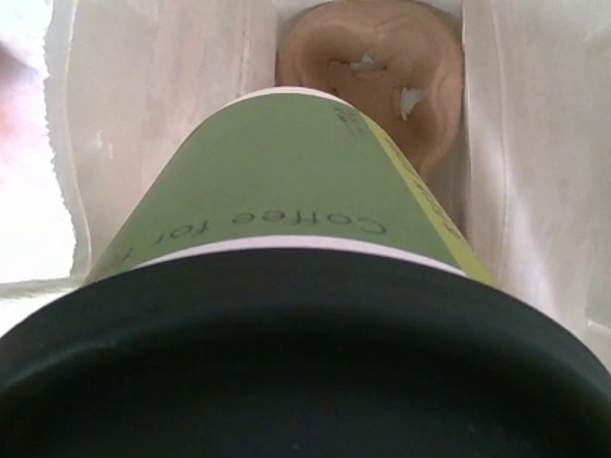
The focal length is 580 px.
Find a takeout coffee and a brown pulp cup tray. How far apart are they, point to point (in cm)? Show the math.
Takeout coffee: pixel (301, 179), depth ≈ 8.7 cm
Brown pulp cup tray: pixel (372, 53), depth ≈ 36.9 cm
Offset in the image plane ≈ 11.7 cm
Depth offset = 36.9 − 8.7 = 28.2 cm
Total distance = √(offset in the image plane² + depth offset²) = √(11.7² + 28.2²) = 30.5 cm
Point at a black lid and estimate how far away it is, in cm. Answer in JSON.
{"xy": [287, 430], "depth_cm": 5.2}
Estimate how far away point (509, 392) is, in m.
0.060
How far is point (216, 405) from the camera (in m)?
0.054
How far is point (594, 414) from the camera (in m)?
0.059
